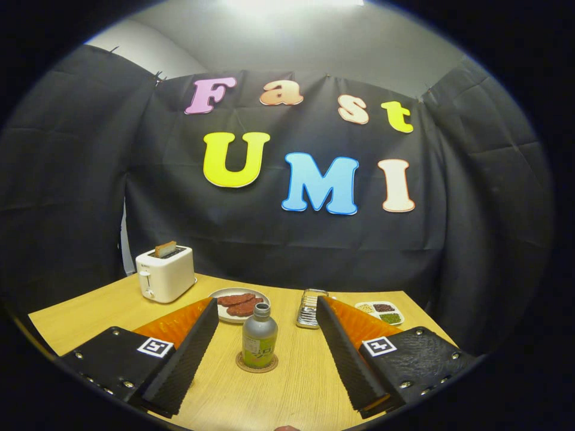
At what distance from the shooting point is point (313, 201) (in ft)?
2.651

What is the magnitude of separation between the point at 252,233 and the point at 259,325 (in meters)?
0.588

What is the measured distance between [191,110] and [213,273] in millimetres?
1028

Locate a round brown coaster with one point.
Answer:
(259, 370)

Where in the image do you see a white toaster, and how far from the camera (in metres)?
(165, 273), 0.464 metres

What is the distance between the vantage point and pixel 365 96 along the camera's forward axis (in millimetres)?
820

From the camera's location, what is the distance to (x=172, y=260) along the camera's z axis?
50.7 centimetres

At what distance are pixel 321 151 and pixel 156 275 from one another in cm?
83.1

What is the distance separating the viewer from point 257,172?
833 mm

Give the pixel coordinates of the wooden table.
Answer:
[295, 389]

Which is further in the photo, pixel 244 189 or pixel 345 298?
pixel 244 189

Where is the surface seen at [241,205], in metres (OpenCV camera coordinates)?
(-0.200, -0.053, 0.831)

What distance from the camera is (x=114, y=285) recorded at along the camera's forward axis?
46.9 centimetres

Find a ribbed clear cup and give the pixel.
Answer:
[309, 308]

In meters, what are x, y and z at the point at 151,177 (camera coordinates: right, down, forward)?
(-0.721, -0.246, 0.850)

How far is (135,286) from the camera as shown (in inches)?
20.09

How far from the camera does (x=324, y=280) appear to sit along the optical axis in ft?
2.579

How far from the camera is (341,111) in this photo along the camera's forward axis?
32.78 inches

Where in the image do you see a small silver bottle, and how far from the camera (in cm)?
(259, 337), 24.7 cm

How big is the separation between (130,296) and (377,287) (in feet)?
3.204

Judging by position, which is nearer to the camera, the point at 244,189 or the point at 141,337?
the point at 141,337
